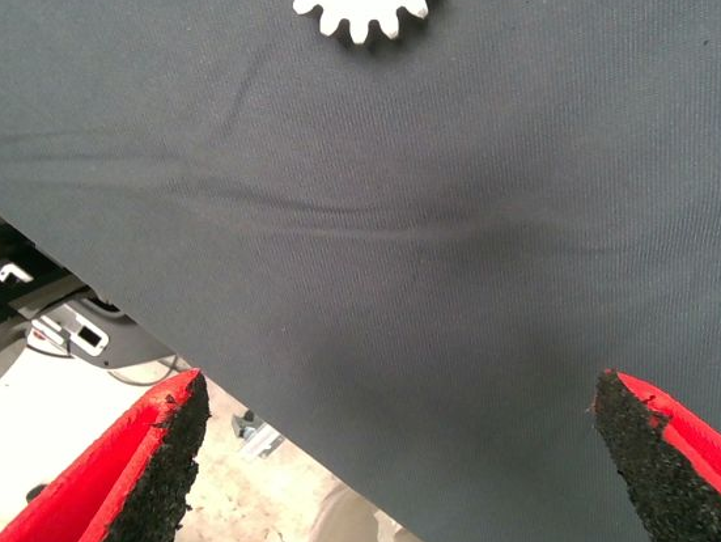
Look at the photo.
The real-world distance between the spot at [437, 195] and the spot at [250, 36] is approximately 2.9 inches.
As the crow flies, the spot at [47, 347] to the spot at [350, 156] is 39.1 inches.
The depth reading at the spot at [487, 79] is 5.7 inches.
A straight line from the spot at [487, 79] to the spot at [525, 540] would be 7.2 inches long.
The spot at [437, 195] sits 6.3 inches from the camera.
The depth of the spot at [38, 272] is 27.5 inches.
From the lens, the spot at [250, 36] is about 5.8 inches away.
